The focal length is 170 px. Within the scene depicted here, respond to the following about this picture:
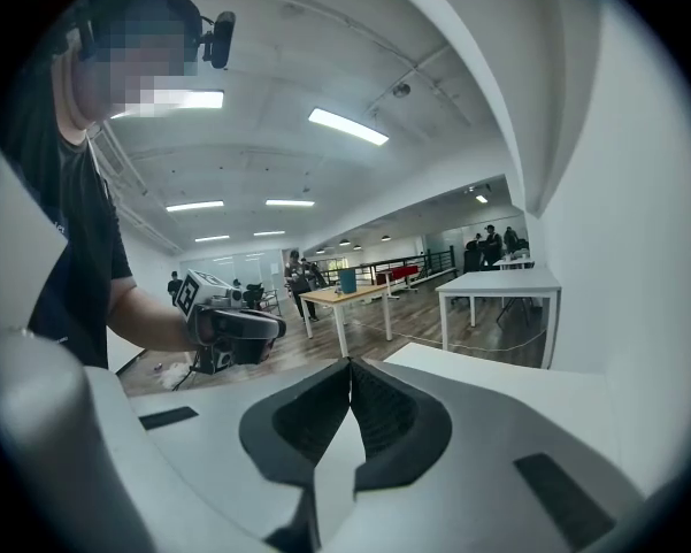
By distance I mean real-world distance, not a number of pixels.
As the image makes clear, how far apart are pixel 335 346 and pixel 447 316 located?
6.467 ft

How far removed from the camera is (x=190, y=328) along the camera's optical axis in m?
0.21

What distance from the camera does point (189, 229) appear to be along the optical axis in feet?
16.76

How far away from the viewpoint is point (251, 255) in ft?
19.20

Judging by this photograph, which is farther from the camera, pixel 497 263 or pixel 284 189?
pixel 284 189

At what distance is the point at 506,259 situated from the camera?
2423 millimetres

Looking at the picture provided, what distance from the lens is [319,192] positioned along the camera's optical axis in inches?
206.04

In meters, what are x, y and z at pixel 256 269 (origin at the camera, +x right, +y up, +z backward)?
(-3.196, 0.244, -5.890)

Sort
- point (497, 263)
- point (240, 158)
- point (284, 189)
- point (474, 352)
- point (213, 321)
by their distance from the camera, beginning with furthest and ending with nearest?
1. point (284, 189)
2. point (240, 158)
3. point (497, 263)
4. point (474, 352)
5. point (213, 321)

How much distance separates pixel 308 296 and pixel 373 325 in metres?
1.33

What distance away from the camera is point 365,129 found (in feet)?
6.50

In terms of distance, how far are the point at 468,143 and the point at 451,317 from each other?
3.13m

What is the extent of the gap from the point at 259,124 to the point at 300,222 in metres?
4.02

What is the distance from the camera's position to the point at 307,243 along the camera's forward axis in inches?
248.54

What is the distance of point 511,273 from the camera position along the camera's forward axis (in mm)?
1529

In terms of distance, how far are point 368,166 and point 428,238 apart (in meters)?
3.52

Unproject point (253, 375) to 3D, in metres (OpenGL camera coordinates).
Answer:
(-1.277, -1.372, -2.067)

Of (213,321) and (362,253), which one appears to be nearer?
(213,321)

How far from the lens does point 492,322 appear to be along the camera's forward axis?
6.758ft

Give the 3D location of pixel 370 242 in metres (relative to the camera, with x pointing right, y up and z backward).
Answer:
(0.892, 1.222, -6.020)

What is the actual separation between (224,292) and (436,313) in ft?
11.50

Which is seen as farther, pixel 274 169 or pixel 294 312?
pixel 294 312

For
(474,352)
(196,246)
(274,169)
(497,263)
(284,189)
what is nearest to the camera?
(474,352)
